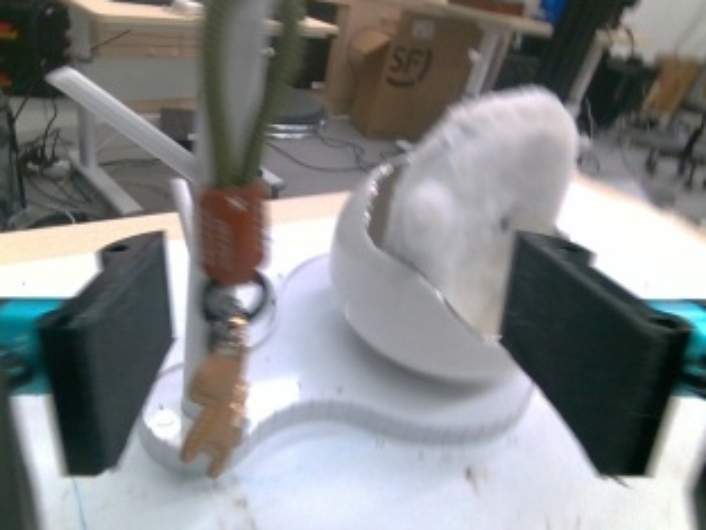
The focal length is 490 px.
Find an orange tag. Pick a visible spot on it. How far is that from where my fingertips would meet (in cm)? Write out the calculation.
Where the fingertips would meet: pixel (336, 290), depth ≈ 11.4 cm
Orange tag: pixel (231, 207), depth ≈ 16.2 cm
Forward = object depth - fingertip depth = 16.2 - 11.4 = 4.8 cm
Right of the fingertips ≈ -3.0 cm
Down from the fingertips ≈ -2.4 cm
Distance = sqrt(forward^2 + right^2 + down^2) = sqrt(4.8^2 + (-3.0)^2 + (-2.4)^2) = 6.1 cm
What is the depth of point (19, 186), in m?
1.437
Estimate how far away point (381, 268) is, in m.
0.232
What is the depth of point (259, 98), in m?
0.156
